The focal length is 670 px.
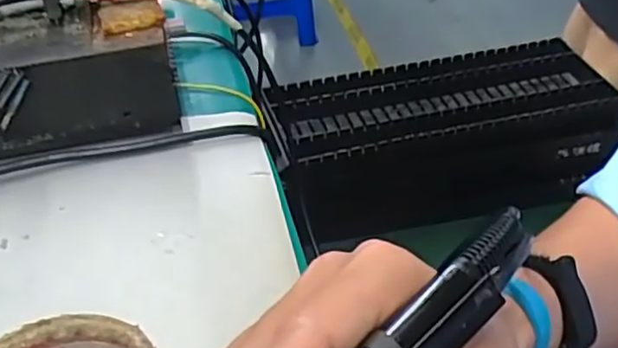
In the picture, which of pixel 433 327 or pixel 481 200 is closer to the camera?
pixel 433 327

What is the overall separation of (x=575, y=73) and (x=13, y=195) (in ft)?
2.24

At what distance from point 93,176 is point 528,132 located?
0.51 meters

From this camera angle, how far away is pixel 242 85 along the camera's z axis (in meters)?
0.56

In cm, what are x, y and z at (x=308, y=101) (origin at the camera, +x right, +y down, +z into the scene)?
(0.0, -8.1, 75.5)

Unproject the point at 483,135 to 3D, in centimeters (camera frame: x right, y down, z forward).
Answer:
(19.1, -4.2, 73.5)

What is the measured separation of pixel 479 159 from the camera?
2.550ft

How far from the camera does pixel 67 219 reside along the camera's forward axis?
0.41 meters

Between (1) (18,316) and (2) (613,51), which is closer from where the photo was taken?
(1) (18,316)

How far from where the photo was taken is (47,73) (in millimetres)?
411

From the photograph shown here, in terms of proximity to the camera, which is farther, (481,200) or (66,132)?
(481,200)

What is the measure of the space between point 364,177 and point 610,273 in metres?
0.37

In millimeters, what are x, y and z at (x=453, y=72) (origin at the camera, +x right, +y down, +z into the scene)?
(172, -122, 801)

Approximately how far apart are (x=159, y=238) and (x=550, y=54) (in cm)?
61.7

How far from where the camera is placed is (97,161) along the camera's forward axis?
44.3 cm

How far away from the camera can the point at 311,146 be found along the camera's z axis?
697mm

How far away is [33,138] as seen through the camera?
43.5 cm

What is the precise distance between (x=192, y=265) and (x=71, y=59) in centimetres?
14.8

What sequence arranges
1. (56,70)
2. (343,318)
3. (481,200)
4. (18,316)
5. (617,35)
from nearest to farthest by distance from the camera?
(343,318)
(18,316)
(56,70)
(481,200)
(617,35)

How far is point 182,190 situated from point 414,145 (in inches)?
13.60

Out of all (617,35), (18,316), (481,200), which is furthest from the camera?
(617,35)

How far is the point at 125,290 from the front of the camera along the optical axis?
1.223 ft

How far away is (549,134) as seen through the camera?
770mm
